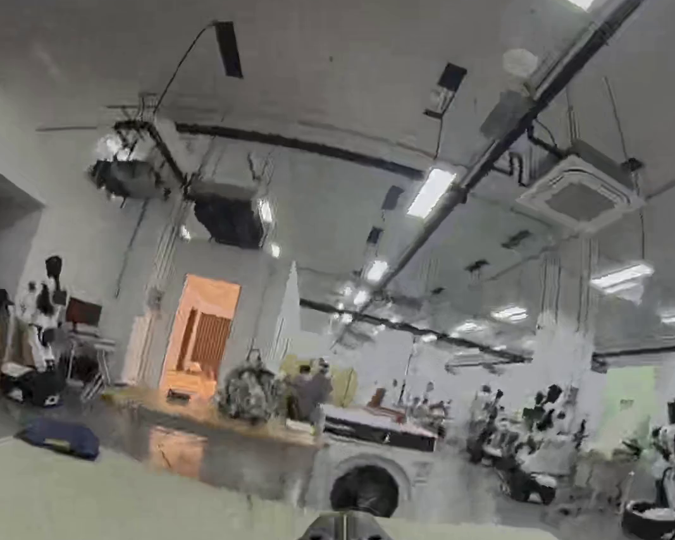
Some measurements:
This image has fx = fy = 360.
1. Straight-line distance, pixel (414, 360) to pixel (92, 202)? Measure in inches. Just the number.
301
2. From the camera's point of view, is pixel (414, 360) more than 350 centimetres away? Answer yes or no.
yes
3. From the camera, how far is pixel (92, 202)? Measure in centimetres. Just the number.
512
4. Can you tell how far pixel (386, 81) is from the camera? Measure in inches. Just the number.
202
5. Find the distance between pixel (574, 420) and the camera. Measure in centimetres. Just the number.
575
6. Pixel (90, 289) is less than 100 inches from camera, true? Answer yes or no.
no
